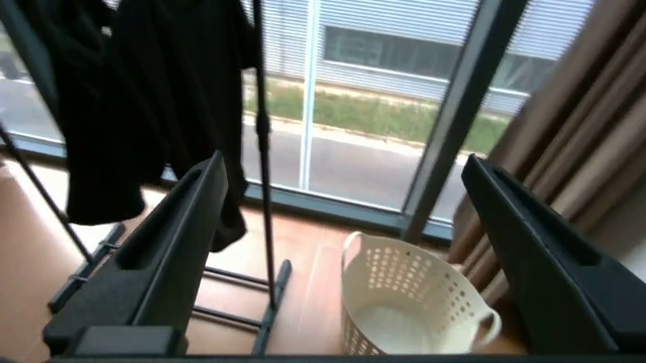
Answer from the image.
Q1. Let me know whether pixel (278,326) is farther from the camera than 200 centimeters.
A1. nope

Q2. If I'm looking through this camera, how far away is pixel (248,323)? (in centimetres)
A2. 112.4

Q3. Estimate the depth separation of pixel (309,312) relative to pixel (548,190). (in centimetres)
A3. 46.5

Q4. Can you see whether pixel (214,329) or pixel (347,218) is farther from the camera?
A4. pixel (347,218)

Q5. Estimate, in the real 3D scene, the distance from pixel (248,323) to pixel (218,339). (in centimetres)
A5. 10.9

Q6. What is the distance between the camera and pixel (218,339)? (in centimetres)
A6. 108.8

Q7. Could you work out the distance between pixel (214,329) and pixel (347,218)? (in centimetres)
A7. 71.9

